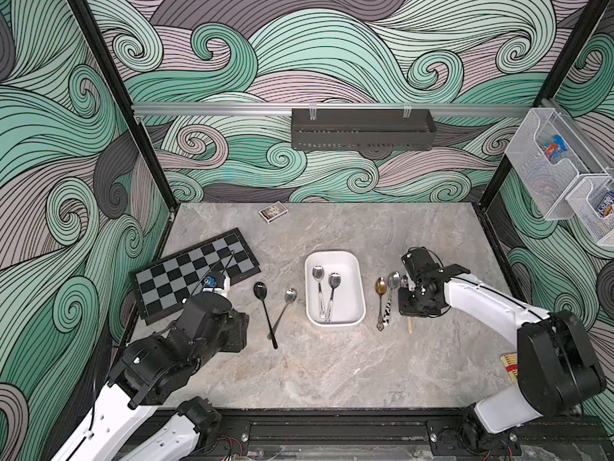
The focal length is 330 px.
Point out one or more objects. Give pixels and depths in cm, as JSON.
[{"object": "small card box", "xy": [272, 212], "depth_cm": 119.1}]
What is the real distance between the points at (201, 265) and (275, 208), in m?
0.339
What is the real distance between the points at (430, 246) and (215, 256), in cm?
71.2
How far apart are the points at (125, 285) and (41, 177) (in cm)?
40.6
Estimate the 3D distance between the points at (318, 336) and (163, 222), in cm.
72.6
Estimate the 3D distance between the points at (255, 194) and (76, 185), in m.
0.573
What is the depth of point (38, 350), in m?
0.668
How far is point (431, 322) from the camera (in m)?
0.933
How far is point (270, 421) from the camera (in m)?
0.787
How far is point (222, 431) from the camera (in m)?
0.751
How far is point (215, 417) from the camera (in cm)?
66.3
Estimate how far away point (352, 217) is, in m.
1.210
